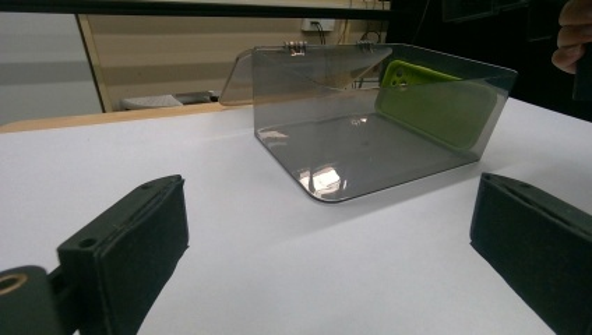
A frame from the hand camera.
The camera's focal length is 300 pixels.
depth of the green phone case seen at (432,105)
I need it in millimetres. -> 250
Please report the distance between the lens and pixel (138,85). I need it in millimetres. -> 1289
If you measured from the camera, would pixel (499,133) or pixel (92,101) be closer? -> pixel (499,133)
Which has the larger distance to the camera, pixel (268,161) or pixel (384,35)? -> pixel (384,35)
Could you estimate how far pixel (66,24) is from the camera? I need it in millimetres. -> 1061
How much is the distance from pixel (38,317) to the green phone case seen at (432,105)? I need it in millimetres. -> 266
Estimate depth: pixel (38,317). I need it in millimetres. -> 45
